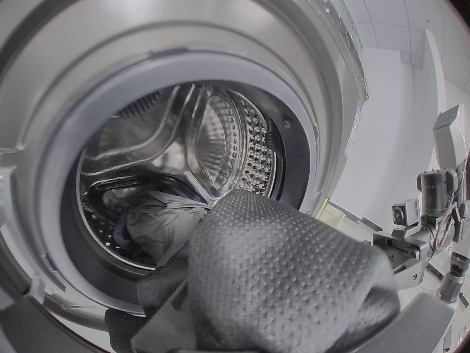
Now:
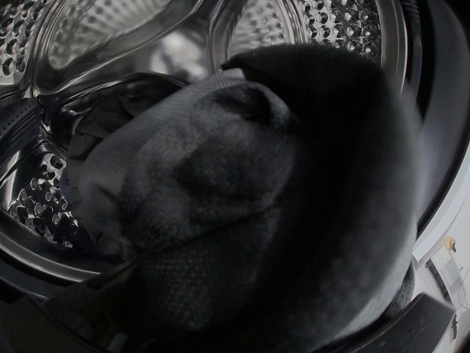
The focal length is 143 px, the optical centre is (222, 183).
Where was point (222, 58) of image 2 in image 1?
[192, 159]
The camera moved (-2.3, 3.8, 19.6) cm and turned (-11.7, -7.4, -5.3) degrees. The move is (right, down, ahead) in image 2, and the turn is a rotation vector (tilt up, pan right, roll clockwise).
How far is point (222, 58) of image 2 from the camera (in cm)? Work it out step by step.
Same point in image 1: (192, 159)
Lens distortion: too large to triangulate
Depth ~ 16.9 cm
